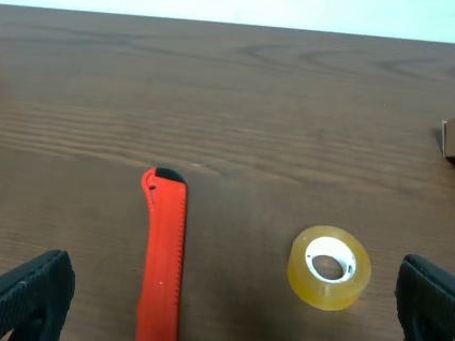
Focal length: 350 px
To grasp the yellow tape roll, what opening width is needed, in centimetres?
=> 5.3
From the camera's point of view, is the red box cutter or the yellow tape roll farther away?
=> red box cutter
